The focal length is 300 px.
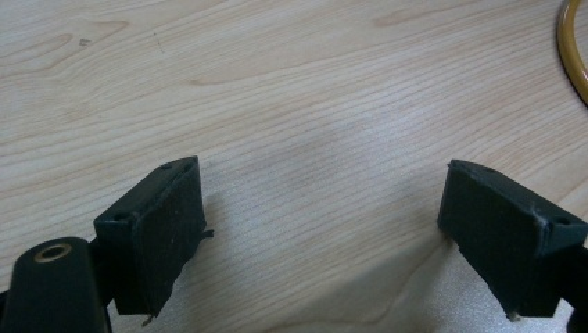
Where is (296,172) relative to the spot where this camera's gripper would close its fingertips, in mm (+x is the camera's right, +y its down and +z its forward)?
(-9, -5, 18)

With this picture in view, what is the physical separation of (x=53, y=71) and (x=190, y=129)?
7.8cm

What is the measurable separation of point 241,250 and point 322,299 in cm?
3.6

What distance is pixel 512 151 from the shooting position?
139mm

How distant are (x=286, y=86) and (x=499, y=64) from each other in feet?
0.373

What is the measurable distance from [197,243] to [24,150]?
0.099 meters

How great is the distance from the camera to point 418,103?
14.7cm

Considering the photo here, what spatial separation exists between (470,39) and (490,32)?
0.044ft

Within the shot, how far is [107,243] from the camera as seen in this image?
2.43 inches

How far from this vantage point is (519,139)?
0.142 m

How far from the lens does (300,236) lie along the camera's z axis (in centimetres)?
12.2

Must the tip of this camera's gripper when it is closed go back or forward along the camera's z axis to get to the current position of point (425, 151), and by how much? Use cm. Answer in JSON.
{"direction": "forward", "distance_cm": 2.4}

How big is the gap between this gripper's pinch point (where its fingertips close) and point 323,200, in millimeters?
16

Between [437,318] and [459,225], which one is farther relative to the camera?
[437,318]

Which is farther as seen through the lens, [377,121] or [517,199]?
[377,121]

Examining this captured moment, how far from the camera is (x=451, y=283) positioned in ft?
0.382

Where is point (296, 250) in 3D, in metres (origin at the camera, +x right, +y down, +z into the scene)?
(0.001, 0.033, 0.121)

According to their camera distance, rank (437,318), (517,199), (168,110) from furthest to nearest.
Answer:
1. (168,110)
2. (437,318)
3. (517,199)

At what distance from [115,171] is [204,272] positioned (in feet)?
0.193

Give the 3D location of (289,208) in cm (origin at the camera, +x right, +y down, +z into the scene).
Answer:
(-0.2, 1.8, 12.6)

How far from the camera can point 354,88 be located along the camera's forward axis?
149mm

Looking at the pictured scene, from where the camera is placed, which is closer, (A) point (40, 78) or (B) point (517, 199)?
(B) point (517, 199)

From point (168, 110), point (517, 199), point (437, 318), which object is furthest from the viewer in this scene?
point (168, 110)

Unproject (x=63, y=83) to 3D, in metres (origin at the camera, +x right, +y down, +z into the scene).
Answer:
(-0.112, -0.040, 0.144)

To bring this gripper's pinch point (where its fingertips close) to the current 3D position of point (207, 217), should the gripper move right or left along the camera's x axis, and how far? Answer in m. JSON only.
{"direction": "left", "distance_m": 0.045}

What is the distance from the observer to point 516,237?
0.068 metres

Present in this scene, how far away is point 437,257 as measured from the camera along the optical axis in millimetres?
121
